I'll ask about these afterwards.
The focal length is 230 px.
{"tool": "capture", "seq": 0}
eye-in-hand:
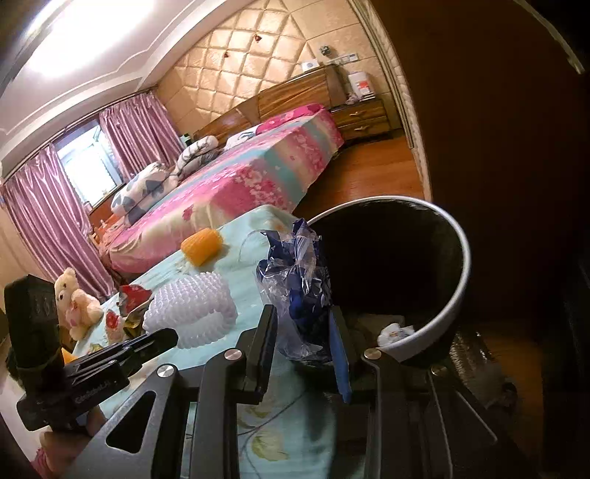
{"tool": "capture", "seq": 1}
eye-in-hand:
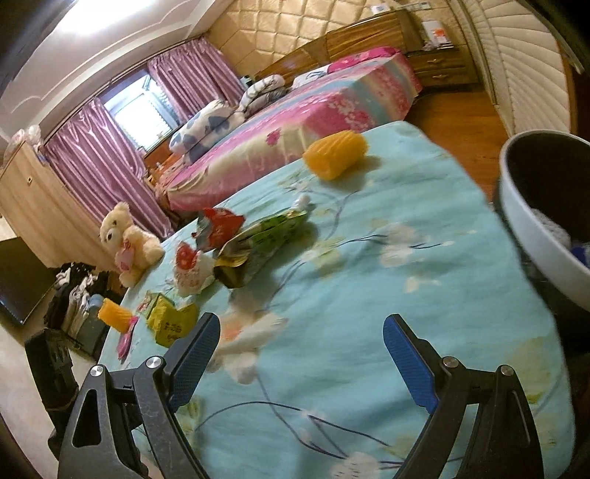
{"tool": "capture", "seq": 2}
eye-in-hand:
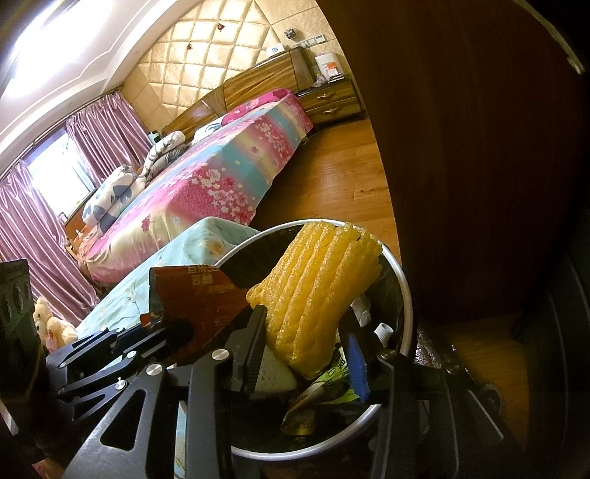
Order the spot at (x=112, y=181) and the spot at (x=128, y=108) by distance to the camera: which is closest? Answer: spot at (x=112, y=181)
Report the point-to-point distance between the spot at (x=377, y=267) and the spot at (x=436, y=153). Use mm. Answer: 270
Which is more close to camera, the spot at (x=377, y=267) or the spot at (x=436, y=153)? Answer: spot at (x=377, y=267)
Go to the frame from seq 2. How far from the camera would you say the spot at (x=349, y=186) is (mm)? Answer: 1147
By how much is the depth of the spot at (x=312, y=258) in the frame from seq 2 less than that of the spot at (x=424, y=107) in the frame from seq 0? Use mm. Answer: 124
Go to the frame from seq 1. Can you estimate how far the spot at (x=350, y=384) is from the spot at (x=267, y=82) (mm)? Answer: 2215
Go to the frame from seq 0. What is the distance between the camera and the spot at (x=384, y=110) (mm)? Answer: 1686
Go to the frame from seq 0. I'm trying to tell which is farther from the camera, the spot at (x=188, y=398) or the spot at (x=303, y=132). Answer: spot at (x=303, y=132)
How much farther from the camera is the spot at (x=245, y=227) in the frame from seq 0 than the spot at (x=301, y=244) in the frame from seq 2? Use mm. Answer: 296
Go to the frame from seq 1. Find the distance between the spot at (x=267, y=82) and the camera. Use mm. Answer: 1618
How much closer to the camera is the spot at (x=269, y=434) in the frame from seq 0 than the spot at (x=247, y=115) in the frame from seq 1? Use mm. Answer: 1558
